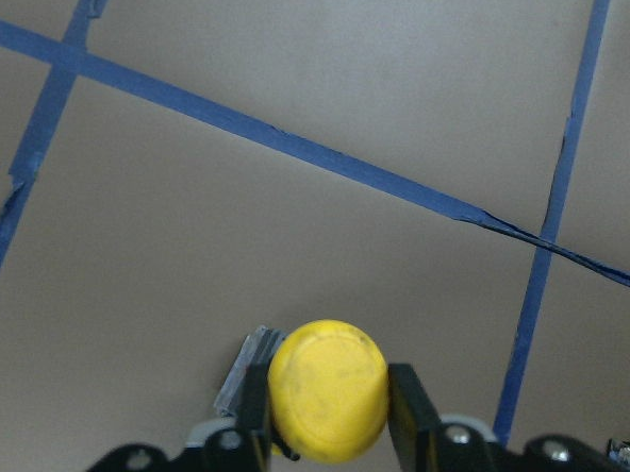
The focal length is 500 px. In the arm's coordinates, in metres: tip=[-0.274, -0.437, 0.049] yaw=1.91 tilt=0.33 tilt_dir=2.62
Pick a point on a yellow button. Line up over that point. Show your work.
Yellow button: at (328, 378)
Going straight down, the gripper lands at: (328, 394)
Gap right in the picture ~ -0.005 m
Gap up in the picture ~ 0.008 m
Picture right, in the arm's axes = (cos(yaw), sin(yaw)) = (cos(1.91), sin(1.91)) = (-0.333, 0.943)
Picture up, in the arm's axes = (-sin(yaw), cos(yaw)) = (-0.943, -0.333)
Move = gap right * picture right + gap up * picture up = -0.005 * (-0.333, 0.943) + 0.008 * (-0.943, -0.333) = (-0.006, -0.007) m
Goal = tip + move = (-0.274, -0.437) + (-0.006, -0.007) = (-0.280, -0.444) m
Length of the move = sqrt((-0.006)**2 + (-0.007)**2) = 0.009 m
Already lined up (within 0.02 m)? 0.009 < 0.02, so yes
